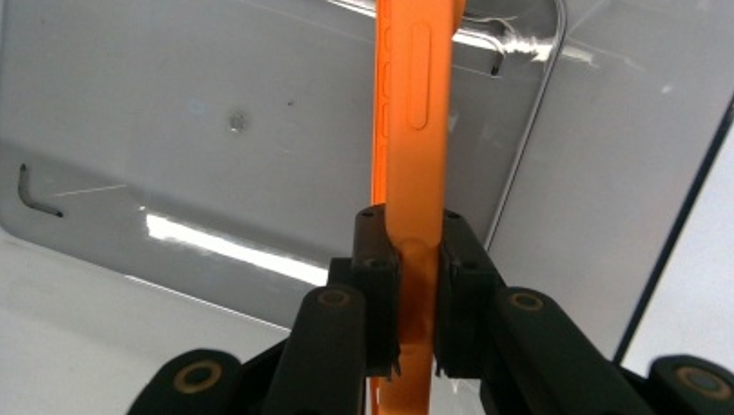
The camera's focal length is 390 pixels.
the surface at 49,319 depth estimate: 191 mm
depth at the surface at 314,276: 168 mm
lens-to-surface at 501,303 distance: 69 mm
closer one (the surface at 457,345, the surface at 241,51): The surface at 457,345
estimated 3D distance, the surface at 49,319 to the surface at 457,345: 209 mm
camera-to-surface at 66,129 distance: 171 mm
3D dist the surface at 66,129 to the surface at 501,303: 193 mm
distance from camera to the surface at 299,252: 167 mm
